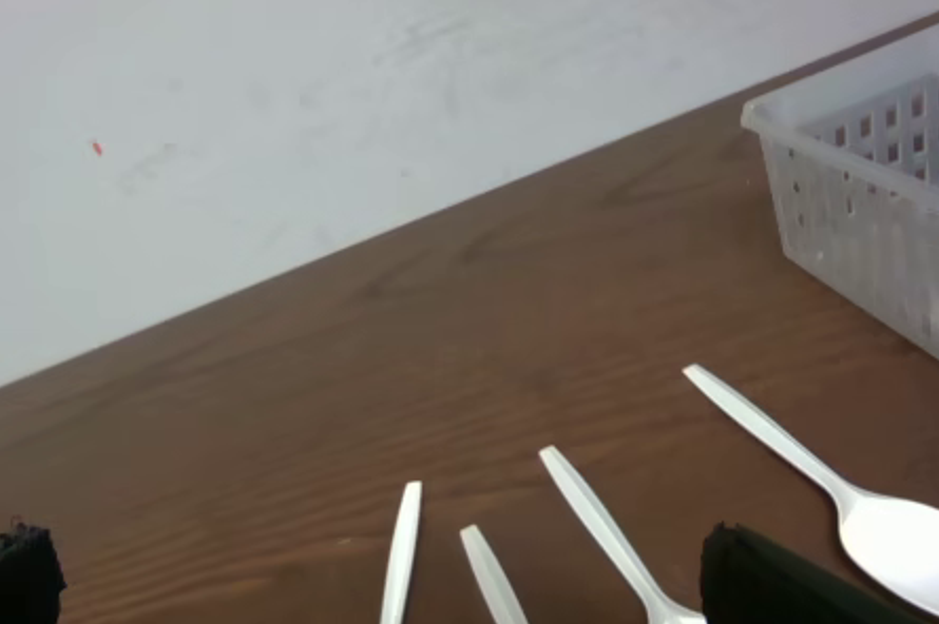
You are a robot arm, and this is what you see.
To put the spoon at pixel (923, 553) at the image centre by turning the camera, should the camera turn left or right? right
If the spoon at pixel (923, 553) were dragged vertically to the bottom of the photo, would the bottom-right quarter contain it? yes
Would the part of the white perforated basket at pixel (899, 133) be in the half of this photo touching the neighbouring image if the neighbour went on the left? no
